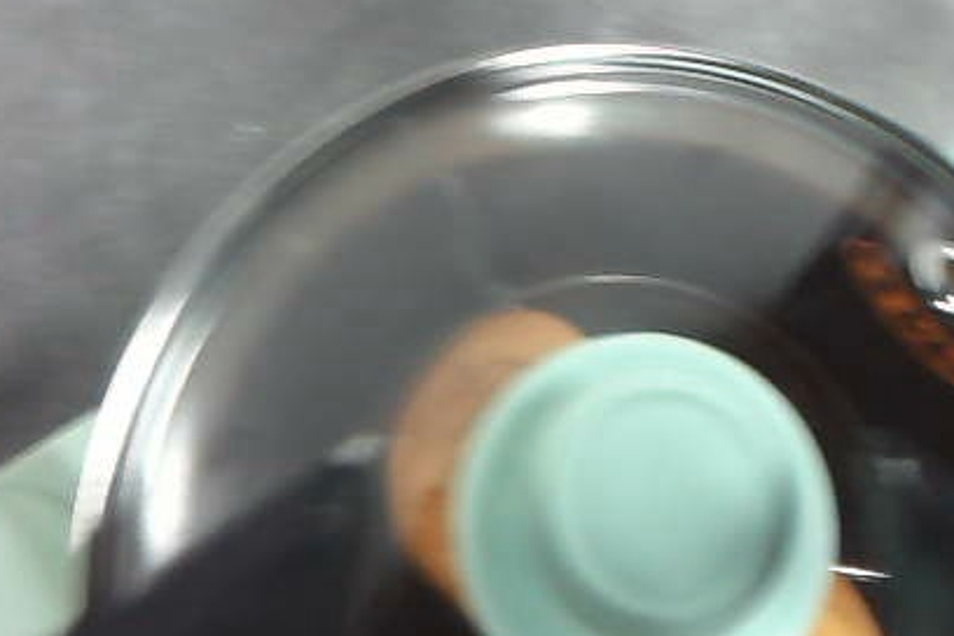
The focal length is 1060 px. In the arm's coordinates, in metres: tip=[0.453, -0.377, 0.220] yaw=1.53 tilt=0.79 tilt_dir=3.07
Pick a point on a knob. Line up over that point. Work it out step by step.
Knob: at (648, 527)
Spot straight below the gripper: (629, 471)
Error right in the picture ~ 0.002 m
Error up in the picture ~ -0.007 m
Picture right, in the arm's axes = (cos(yaw), sin(yaw)) = (cos(1.53), sin(1.53)) = (0.041, 0.999)
Picture up, in the arm's axes = (-sin(yaw), cos(yaw)) = (-0.999, 0.041)
Move = error right * picture right + error up * picture up = 0.002 * (0.041, 0.999) + (-0.007) * (-0.999, 0.041) = (0.007, 0.002) m
Target = tip + move = (0.453, -0.377) + (0.007, 0.002) = (0.460, -0.375) m
Distance to move = sqrt(0.007**2 + 0.002**2) = 0.007 m
Already lined up (within 0.02 m)? 0.007 < 0.02, so yes
